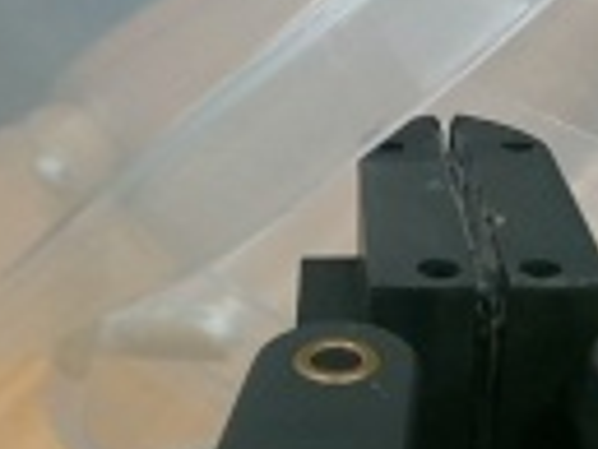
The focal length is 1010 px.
**please estimate depth for the point at [90, 442]**
In this image, the depth of the point at [90, 442] is roughly 34.5cm.

**Camera distance of the point at [336, 409]?**
From the lens, the point at [336, 409] is about 7.2cm away.

**How far is the point at [479, 386] from where the picture was taken?**
The point at [479, 386] sits 8.9cm from the camera.

**Estimate depth: the point at [521, 317].**
The range from the camera to the point at [521, 317] is 8.5cm.

**how far away is the point at [340, 330] from the camera in this shot**
From where the picture was taken, the point at [340, 330] is about 8.2cm away.

